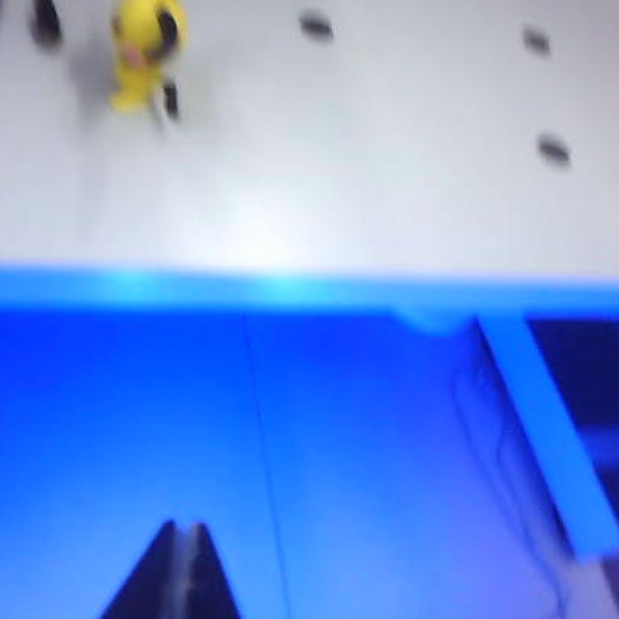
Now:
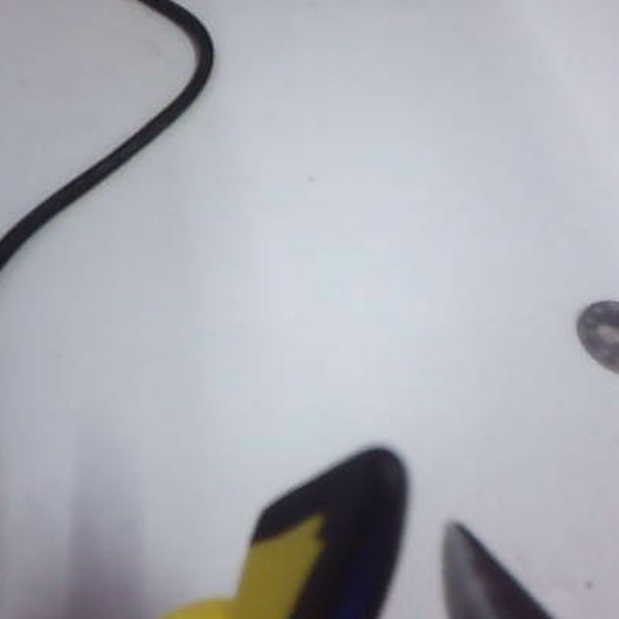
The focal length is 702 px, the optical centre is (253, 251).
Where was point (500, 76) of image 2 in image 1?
out of view
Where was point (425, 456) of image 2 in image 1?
[230, 43]
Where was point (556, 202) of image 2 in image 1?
out of view
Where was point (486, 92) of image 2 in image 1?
out of view
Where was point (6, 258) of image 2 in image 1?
out of view
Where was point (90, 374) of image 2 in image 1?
out of view
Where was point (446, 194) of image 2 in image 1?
out of view
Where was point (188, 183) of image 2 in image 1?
out of view
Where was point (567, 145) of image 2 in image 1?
out of view
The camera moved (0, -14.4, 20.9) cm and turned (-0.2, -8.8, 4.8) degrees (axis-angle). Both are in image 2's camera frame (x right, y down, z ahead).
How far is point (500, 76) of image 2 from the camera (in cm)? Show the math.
In image 1: out of view, so can't triangulate
Depth by eye ≈ 21.1 cm
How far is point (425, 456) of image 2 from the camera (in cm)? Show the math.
In image 1: (230, 43)
Lens distortion: small
With the camera's turn undone = (230, 43) rotated by (0.2, 8.8, -4.8) degrees = (321, 37)
Shift in y = 37 - 456 = -419 px
Pixels from centre = 37 - 251 = -214 px
Depth = (focal length * move down - pixels from centre * move ahead) / shift = (702 * (-14.4) - (-214) * 20.9) / (-419) = (-10108.8 - (-4472.6)) / (-419) = -5636.2 / (-419) = 13.5 cm
